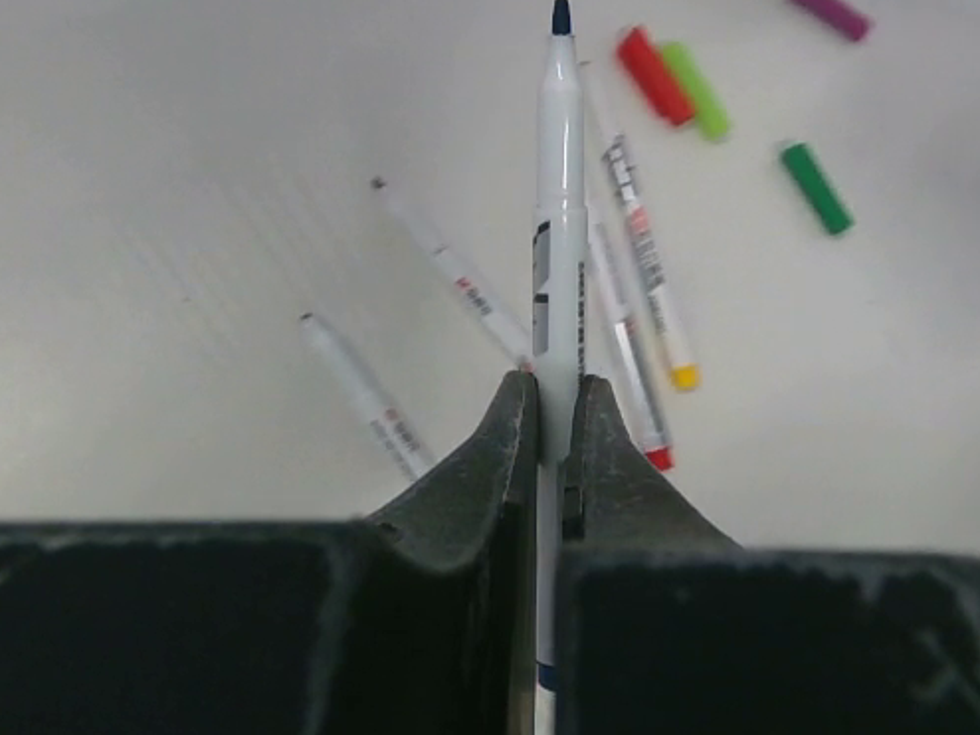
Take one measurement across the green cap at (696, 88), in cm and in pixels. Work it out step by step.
True span ≈ 4.4 cm
Endpoints: (671, 41), (722, 138)
Span in pixels = sqrt((722 - 671)^2 + (138 - 41)^2) = 110 px
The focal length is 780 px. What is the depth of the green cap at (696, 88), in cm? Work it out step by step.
Distance = focal length * true span / span in pixels = 780 * 4.4 / 110 = 31.2 cm
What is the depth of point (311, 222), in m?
0.25
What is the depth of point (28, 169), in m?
0.22
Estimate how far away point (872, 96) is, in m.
0.36
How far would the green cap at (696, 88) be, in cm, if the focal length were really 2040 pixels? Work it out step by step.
Distance = focal length * true span / span in pixels = 2040 * 4.4 / 110 = 81.6 cm
